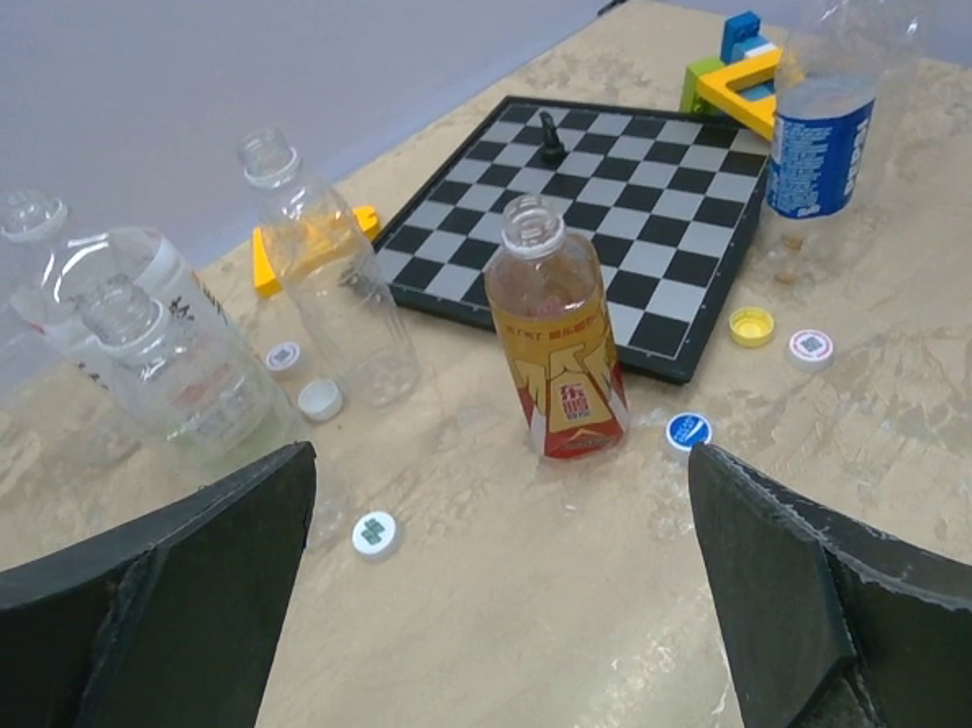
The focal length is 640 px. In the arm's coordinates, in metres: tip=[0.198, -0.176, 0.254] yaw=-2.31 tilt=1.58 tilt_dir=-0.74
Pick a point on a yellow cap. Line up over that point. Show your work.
Yellow cap: at (751, 323)
Where the gripper would land: (604, 711)
Gap right in the image ≈ 0.128 m
Gap up in the image ≈ 0.248 m
Image right, in the arm's axes = (cos(yaw), sin(yaw)) = (cos(-2.31), sin(-2.31)) = (-0.674, -0.739)
Image up, in the arm's axes = (-sin(yaw), cos(yaw)) = (0.739, -0.674)
Move = gap right × image right + gap up × image up = 0.128 × (-0.674, -0.739) + 0.248 × (0.739, -0.674) = (0.097, -0.262) m
Target = tip + move = (0.198, -0.176) + (0.097, -0.262) = (0.295, -0.438) m
Length of the move = √(0.097² + (-0.262)²) = 0.279 m
Lined up to begin with (within 0.02 m)? 0.279 ≥ 0.02, so no
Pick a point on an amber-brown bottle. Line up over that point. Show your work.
Amber-brown bottle: at (545, 286)
Where the gripper would land: (604, 711)
Gap right in the image ≈ -0.002 m
Gap up in the image ≈ 0.155 m
Image right, in the arm's axes = (cos(yaw), sin(yaw)) = (cos(-2.31), sin(-2.31)) = (-0.674, -0.739)
Image up, in the arm's axes = (-sin(yaw), cos(yaw)) = (0.739, -0.674)
Move = gap right × image right + gap up × image up = -0.002 × (-0.674, -0.739) + 0.155 × (0.739, -0.674) = (0.116, -0.103) m
Target = tip + move = (0.198, -0.176) + (0.116, -0.103) = (0.314, -0.279) m
Length of the move = √(0.116² + (-0.103)²) = 0.155 m
Lined up to begin with (within 0.02 m)? 0.155 ≥ 0.02, so no
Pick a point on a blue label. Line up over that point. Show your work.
Blue label: at (817, 154)
Where the gripper would land: (604, 711)
Gap right in the image ≈ 0.169 m
Gap up in the image ≈ 0.282 m
Image right, in the arm's axes = (cos(yaw), sin(yaw)) = (cos(-2.31), sin(-2.31)) = (-0.674, -0.739)
Image up, in the arm's axes = (-sin(yaw), cos(yaw)) = (0.739, -0.674)
Move = gap right × image right + gap up × image up = 0.169 × (-0.674, -0.739) + 0.282 × (0.739, -0.674) = (0.094, -0.315) m
Target = tip + move = (0.198, -0.176) + (0.094, -0.315) = (0.292, -0.491) m
Length of the move = √(0.094² + (-0.315)²) = 0.329 m
Lined up to begin with (within 0.02 m)? 0.329 ≥ 0.02, so no
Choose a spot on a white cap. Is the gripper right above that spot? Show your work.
White cap: at (377, 533)
Where the gripper would land: (604, 711)
Gap right in the image ≈ -0.134 m
Gap up in the image ≈ 0.104 m
Image right, in the arm's axes = (cos(yaw), sin(yaw)) = (cos(-2.31), sin(-2.31)) = (-0.674, -0.739)
Image up, in the arm's axes = (-sin(yaw), cos(yaw)) = (0.739, -0.674)
Move = gap right × image right + gap up × image up = -0.134 × (-0.674, -0.739) + 0.104 × (0.739, -0.674) = (0.167, 0.029) m
Target = tip + move = (0.198, -0.176) + (0.167, 0.029) = (0.365, -0.147) m
Length of the move = √(0.167² + 0.029²) = 0.169 m
Lined up (within 0.02 m)? 0.169 ≥ 0.02, so no
